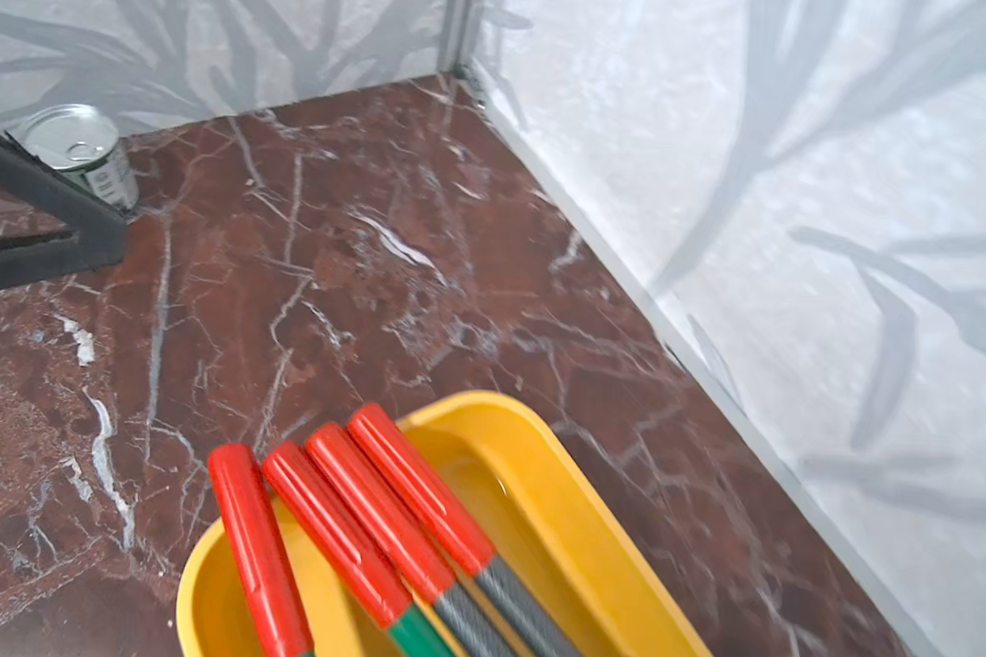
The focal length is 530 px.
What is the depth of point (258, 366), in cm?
43.5
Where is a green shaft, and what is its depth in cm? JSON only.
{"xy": [415, 636], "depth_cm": 28.8}
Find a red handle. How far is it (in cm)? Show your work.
Pixel: (399, 461)
Edge pixels: (357, 412), (486, 564)
Size in the image = √((486 - 357)² + (564 - 412)²) = 199 px
Actual size ≈ 11.2 cm
Depth = focal length × actual size / size in the image = 530 × 11.2 / 199 = 29.8 cm
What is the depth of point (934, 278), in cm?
35.3
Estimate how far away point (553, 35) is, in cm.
56.2
